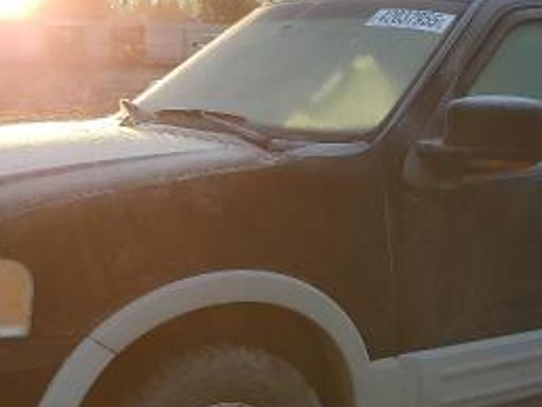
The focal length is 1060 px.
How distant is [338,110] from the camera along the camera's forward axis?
3566mm

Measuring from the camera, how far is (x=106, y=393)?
290cm

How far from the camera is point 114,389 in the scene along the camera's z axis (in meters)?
2.91

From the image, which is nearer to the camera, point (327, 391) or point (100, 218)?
point (100, 218)

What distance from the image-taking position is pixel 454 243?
134 inches

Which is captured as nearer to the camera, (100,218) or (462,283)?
(100,218)

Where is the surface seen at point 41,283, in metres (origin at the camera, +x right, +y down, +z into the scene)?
(-0.58, 0.20, 2.70)

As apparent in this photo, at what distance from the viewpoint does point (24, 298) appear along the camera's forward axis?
2.69 m

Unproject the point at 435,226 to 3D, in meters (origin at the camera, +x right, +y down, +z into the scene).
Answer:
(0.52, 0.07, 3.37)

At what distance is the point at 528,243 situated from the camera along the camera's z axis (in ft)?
11.8

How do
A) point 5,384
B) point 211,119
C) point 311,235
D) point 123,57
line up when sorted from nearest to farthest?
1. point 5,384
2. point 311,235
3. point 211,119
4. point 123,57

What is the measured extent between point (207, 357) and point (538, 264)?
4.26 feet

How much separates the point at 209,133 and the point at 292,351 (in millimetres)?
810

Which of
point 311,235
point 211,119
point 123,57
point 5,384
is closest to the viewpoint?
point 5,384

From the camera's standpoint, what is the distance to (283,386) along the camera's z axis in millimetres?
3075

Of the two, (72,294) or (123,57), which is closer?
(72,294)

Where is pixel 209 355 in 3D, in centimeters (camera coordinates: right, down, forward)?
(-17, 43, 297)

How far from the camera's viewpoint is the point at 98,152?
3263 mm

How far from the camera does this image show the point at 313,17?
13.7ft

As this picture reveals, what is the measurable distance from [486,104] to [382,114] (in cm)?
37

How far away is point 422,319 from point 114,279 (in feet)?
3.51

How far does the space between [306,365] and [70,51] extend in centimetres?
4908

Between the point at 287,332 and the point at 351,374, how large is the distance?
24cm
